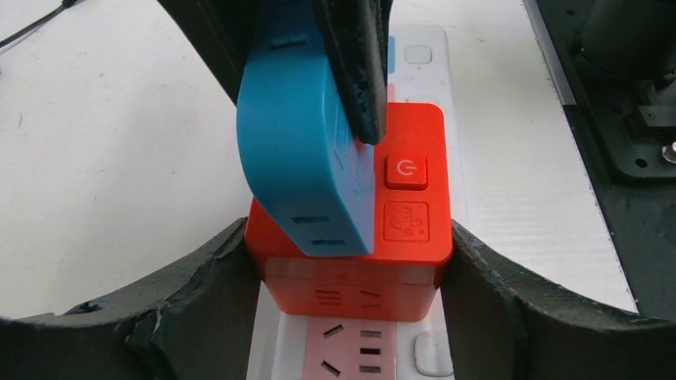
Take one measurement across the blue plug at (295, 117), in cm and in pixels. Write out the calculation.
Real span: about 2.1 cm
Endpoints: (238, 141), (340, 100)
Apparent span = sqrt((340 - 238)^2 + (141 - 100)^2) = 110 px
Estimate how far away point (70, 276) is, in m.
0.20
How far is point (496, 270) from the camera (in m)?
0.10
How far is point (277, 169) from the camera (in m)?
0.07
